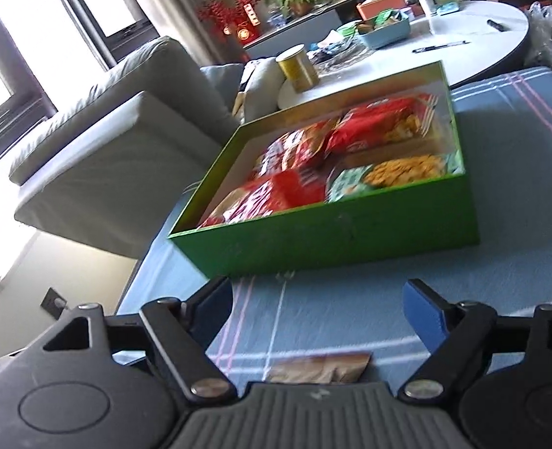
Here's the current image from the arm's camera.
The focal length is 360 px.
From the camera, how far is pixel (338, 20)? Roughly is fine.
Answer:
Roughly 81 inches
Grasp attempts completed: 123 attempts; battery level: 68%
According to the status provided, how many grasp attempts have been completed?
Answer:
123 attempts
How far away does pixel (278, 22) sit from the point where this was shot? Roughly is fine.
Answer:
Roughly 87 inches
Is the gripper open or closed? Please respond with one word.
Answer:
Open
How far is the brown packet at (320, 367) from where the picture was taken? Roughly is fine.
Answer:
Roughly 9 inches
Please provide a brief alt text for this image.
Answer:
Gripper facing a green box of snack packets
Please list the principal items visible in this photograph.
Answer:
Green box, packets, striped cloth, white table, cushions
Do you think pixel (477, 275) or the green box at (337, 232) is closer to the camera?
Answer:
Pixel (477, 275)
